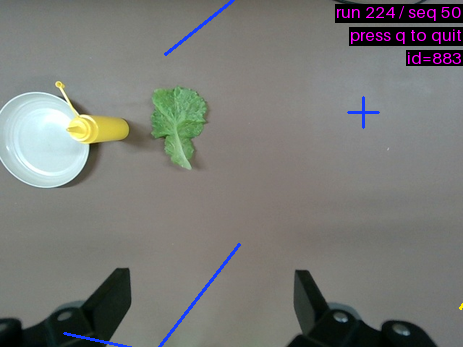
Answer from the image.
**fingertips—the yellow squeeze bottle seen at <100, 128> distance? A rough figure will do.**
About 40 cm.

